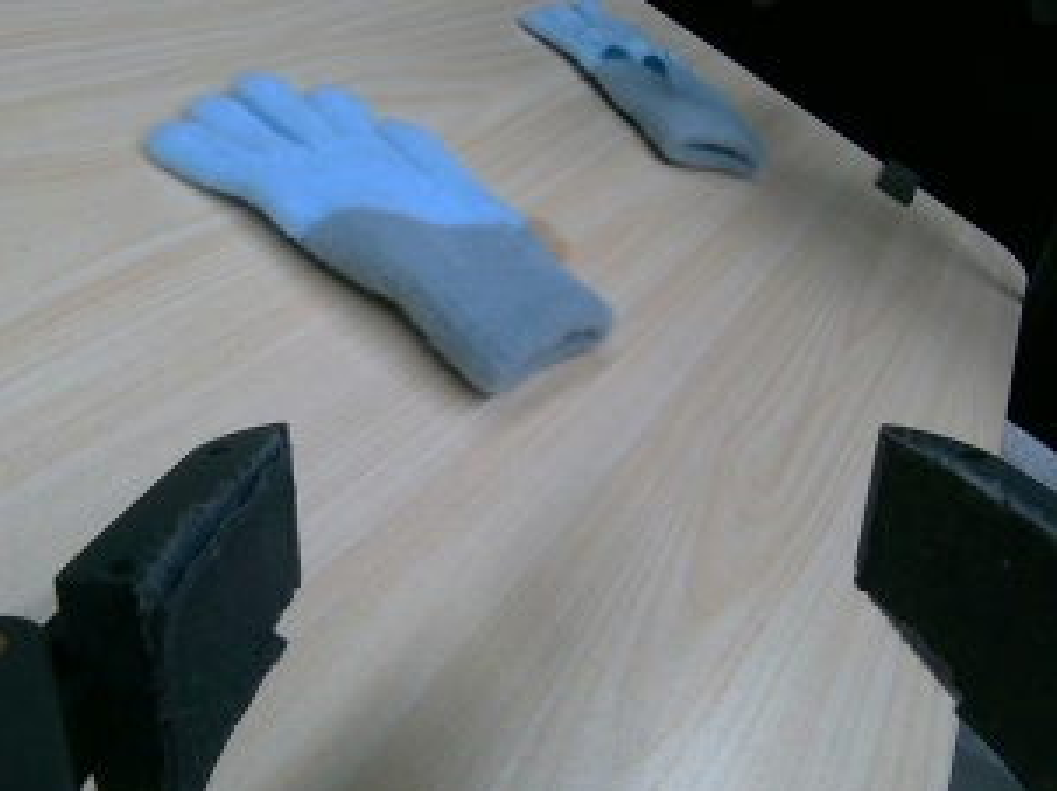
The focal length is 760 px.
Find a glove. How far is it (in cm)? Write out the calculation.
Position in the image: (358, 183)
Edge pixels: (219, 96), (583, 351)
Span in the image = sqrt((583 - 219)**2 + (351 - 96)**2) = 444 px
Real span ~ 13.2 cm
Depth = focal length * real span / span in the image = 760 * 13.2 / 444 = 22.6 cm
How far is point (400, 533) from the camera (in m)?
0.158
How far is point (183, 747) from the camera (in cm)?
6.6
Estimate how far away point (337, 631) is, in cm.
14.0
